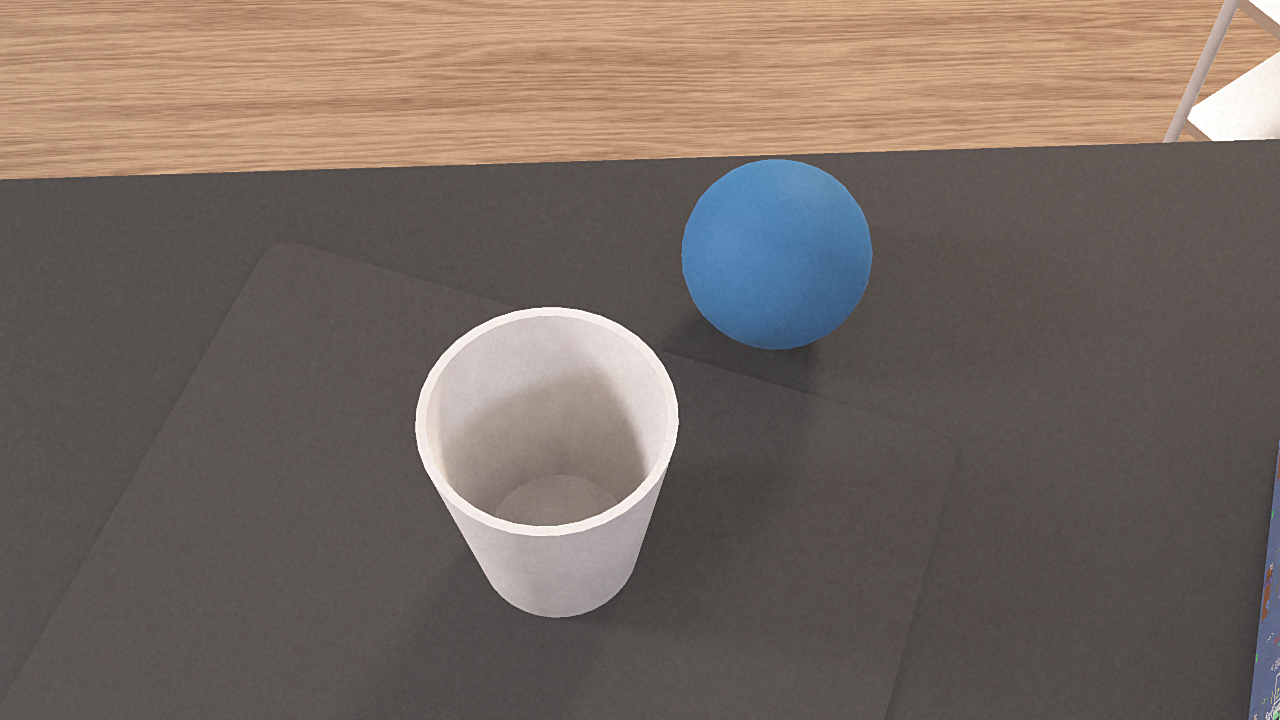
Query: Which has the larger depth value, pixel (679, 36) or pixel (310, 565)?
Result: pixel (679, 36)
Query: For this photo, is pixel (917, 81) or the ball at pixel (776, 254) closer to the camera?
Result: the ball at pixel (776, 254)
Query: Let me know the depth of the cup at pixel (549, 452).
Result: 535 millimeters
